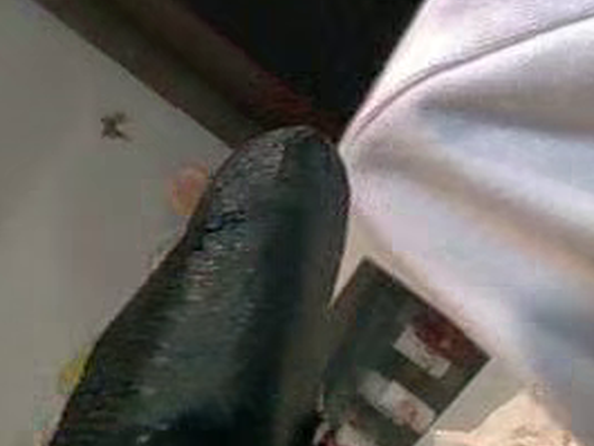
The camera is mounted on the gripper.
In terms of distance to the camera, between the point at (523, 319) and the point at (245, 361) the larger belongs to the point at (523, 319).
